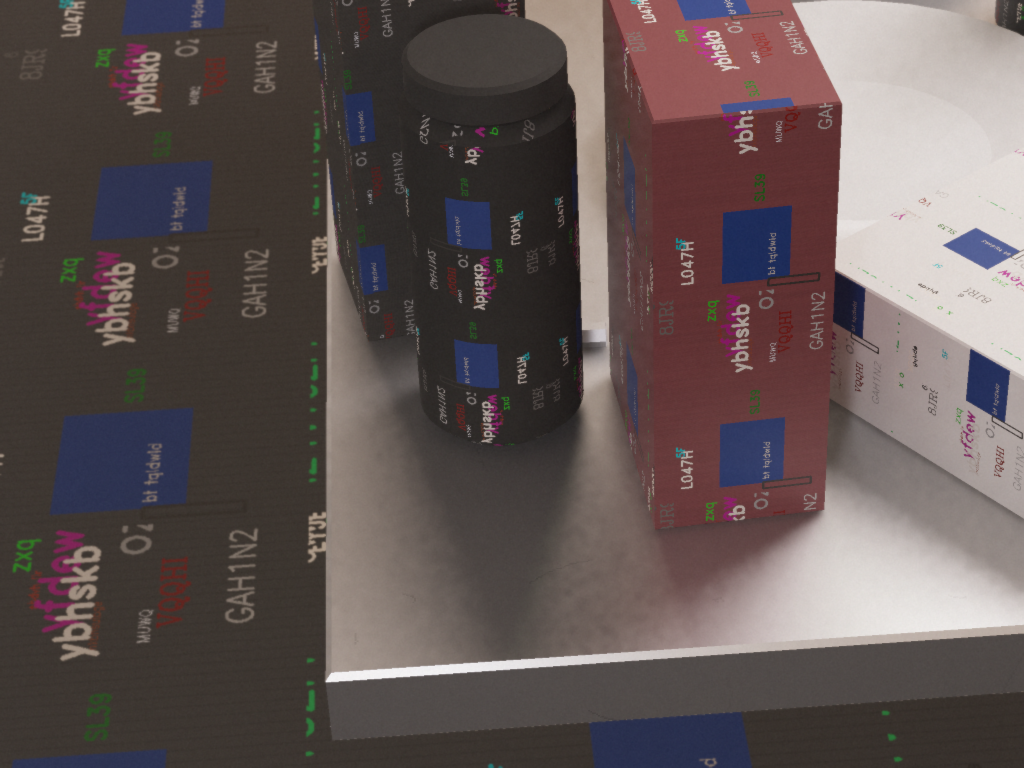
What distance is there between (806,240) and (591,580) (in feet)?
0.451

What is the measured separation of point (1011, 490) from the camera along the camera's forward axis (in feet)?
2.752

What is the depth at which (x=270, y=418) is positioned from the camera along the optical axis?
1.937 m

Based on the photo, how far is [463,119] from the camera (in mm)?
804

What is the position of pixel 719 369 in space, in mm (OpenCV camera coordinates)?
(68, -5, 807)

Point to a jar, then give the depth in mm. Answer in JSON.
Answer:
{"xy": [493, 227], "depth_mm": 824}

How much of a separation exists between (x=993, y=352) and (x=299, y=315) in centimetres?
127.7

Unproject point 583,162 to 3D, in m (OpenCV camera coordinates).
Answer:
(0.031, -0.095, 1.045)

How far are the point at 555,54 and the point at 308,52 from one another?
1.644 metres

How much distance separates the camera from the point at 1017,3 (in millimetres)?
1095

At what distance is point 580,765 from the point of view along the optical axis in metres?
1.612

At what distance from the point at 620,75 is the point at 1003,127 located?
294 mm

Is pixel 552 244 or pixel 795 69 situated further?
pixel 552 244

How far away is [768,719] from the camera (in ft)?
5.379

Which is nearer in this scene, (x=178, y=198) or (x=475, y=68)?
(x=475, y=68)

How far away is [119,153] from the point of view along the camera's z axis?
2.283 m

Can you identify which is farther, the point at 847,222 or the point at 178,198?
the point at 178,198

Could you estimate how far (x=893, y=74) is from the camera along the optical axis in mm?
1084
